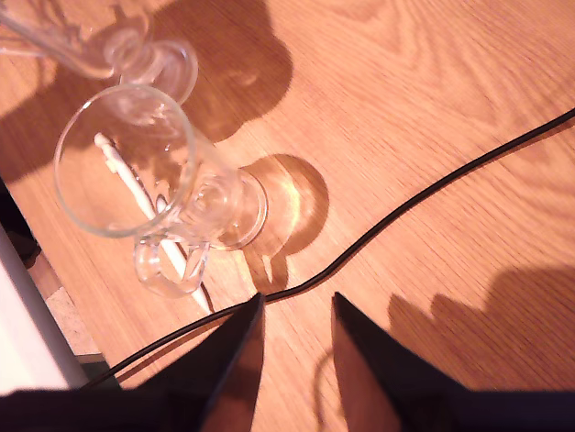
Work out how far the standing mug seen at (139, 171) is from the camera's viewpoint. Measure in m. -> 0.286 m
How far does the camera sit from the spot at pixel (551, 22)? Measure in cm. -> 24.6 cm
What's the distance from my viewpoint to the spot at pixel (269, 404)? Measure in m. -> 0.246 m
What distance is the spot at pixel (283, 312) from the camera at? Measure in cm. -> 25.3 cm
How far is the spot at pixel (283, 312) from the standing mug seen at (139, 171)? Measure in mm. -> 137 mm
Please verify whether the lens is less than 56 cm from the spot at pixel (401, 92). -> Yes
